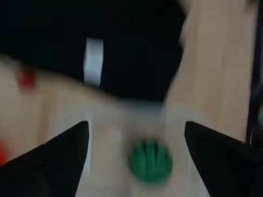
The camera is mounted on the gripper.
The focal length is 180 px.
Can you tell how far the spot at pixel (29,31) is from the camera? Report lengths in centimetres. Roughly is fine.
approx. 24 centimetres
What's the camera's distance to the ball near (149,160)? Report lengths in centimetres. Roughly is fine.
approx. 22 centimetres
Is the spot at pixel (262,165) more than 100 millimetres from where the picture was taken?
no
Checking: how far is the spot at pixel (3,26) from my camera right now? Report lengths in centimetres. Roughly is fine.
approx. 23 centimetres
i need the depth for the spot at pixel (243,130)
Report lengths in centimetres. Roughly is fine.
approx. 32 centimetres
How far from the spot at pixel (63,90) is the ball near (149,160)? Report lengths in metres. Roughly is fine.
approx. 0.16 metres
